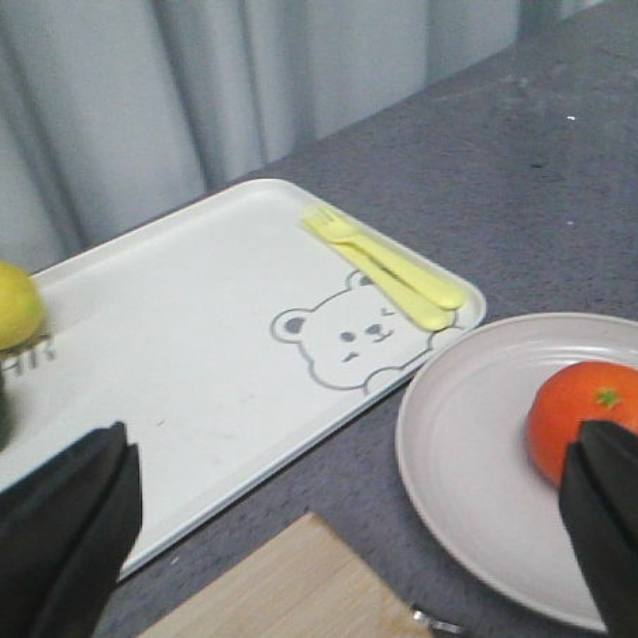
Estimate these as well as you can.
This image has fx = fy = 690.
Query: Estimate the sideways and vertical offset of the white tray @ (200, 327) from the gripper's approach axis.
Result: 9.7 centimetres left, then 10.7 centimetres down
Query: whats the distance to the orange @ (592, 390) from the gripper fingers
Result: 25.5 centimetres
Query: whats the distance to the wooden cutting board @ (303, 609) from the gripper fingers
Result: 21.6 centimetres
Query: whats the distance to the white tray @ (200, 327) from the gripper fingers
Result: 37.6 centimetres
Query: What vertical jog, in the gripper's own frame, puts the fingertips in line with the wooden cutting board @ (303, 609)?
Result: 15.9 centimetres down
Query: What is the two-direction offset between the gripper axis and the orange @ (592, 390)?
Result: 12.2 centimetres right, then 8.5 centimetres down
